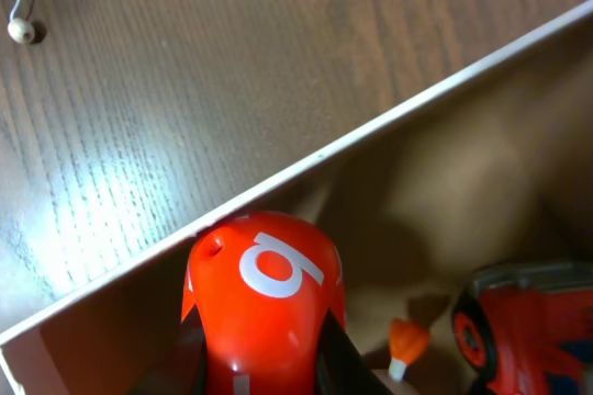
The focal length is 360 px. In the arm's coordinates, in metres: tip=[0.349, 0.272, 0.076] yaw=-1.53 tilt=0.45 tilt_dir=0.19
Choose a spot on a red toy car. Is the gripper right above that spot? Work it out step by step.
Red toy car: at (533, 308)
Spot straight below the gripper: (257, 326)
Gap right in the picture ~ 0.100 m
Gap up in the picture ~ -0.005 m, ignoring height (the point only appears above the landing spot because of the viewpoint)
Picture right, in the arm's axes = (cos(yaw), sin(yaw)) = (cos(-1.53), sin(-1.53)) = (0.041, -0.999)
Picture up, in the arm's axes = (-sin(yaw), cos(yaw)) = (0.999, 0.041)
Move = gap right * picture right + gap up * picture up = 0.100 * (0.041, -0.999) + (-0.005) * (0.999, 0.041) = (-0.001, -0.100) m
Target = tip + move = (0.349, 0.272) + (-0.001, -0.100) = (0.348, 0.172) m
Length of the move = sqrt((-0.001)**2 + (-0.100)**2) = 0.100 m
Lined up (within 0.02 m)? 0.100 >= 0.02, so no
